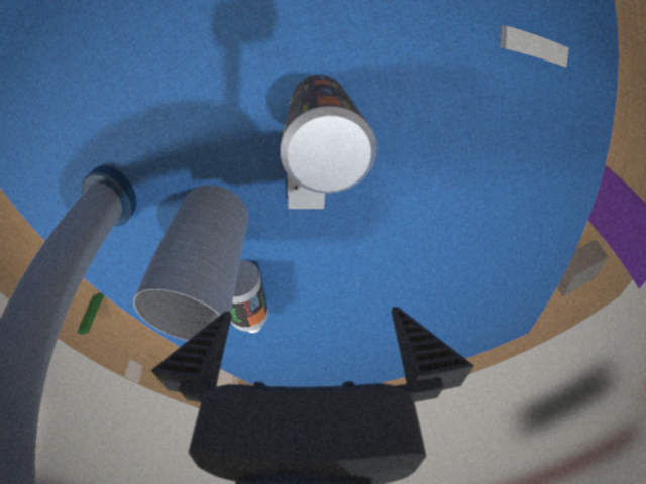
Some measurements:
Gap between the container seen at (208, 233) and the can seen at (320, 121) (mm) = 119
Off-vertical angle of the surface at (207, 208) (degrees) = 1
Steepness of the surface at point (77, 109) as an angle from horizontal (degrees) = 0
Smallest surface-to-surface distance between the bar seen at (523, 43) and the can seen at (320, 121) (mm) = 184
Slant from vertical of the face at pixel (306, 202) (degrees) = 90
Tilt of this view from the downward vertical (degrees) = 44
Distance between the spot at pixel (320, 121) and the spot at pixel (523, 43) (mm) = 266
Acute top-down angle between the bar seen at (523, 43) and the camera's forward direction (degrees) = 87
